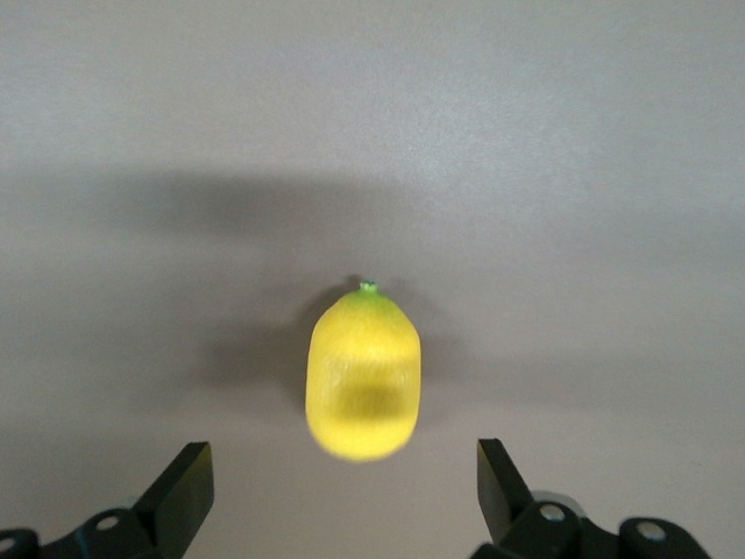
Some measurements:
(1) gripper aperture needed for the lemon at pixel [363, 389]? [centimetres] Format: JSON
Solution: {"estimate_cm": 5.3}
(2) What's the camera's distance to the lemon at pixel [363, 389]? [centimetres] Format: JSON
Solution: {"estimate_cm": 20.6}
